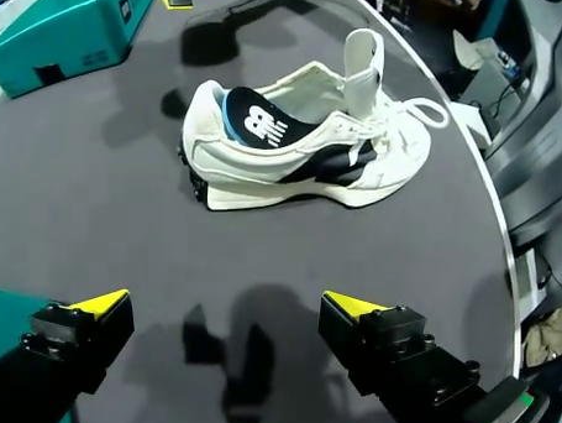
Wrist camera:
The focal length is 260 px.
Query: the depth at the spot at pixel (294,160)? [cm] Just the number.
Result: 20.6
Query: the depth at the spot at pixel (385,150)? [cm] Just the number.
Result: 24.6
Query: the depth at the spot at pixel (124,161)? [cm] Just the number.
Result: 27.2
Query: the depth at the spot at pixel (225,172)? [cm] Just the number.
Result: 21.6
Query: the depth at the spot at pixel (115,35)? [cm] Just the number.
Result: 30.1
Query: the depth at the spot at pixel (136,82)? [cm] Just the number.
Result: 32.6
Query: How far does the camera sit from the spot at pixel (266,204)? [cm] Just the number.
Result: 27.2
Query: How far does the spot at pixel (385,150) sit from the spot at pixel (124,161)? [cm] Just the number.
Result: 29.8
